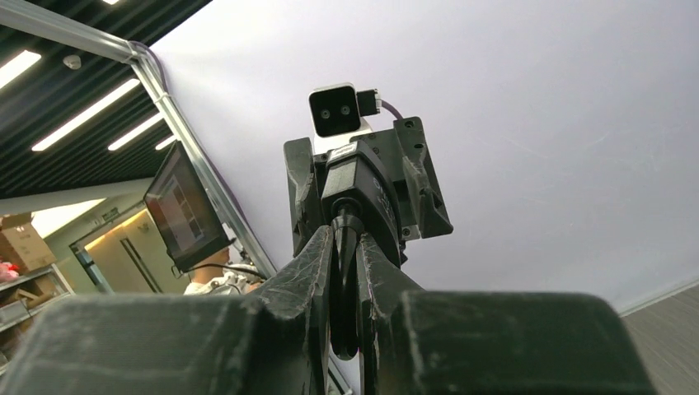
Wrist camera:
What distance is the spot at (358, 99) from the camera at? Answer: 31.8cm
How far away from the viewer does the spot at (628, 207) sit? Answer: 69.7cm
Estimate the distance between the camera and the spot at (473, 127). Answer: 70.1cm
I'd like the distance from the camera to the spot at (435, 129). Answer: 70.9cm
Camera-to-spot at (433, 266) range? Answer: 75.4cm
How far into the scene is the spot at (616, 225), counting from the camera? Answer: 70.4cm
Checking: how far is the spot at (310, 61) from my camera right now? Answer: 70.9cm
